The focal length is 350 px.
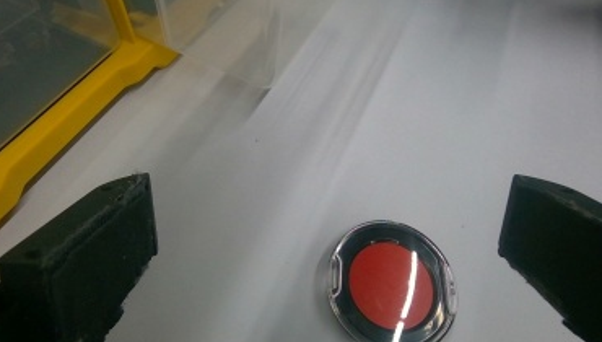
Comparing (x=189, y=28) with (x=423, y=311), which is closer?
(x=423, y=311)

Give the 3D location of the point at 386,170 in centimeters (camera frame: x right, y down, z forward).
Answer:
(5.1, -0.1, 21.4)

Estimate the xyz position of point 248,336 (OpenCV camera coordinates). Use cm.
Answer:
(-2.4, 7.4, 16.0)

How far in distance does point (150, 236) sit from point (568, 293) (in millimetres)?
90

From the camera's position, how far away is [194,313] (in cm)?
16.2

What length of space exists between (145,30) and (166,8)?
0.029 metres

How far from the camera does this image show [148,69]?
0.221 metres

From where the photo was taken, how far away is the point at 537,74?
27.4cm

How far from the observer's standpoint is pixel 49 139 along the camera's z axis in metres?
0.178

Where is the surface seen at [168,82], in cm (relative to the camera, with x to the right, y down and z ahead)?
(-8.8, -5.9, 23.2)

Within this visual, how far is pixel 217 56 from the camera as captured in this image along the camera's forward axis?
0.646ft

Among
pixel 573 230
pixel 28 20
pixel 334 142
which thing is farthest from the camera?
pixel 334 142

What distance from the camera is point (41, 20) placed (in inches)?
6.28

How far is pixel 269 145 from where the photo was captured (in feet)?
0.704

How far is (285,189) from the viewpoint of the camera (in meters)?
0.200

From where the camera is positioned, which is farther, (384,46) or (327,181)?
(384,46)

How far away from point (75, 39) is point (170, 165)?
3.18 inches

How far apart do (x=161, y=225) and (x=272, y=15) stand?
0.118m

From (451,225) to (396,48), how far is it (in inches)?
5.83

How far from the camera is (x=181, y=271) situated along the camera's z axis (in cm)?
17.1

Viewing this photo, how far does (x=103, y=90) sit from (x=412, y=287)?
0.647ft

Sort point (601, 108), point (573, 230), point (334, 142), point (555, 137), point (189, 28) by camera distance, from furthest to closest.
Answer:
point (601, 108) → point (555, 137) → point (334, 142) → point (189, 28) → point (573, 230)
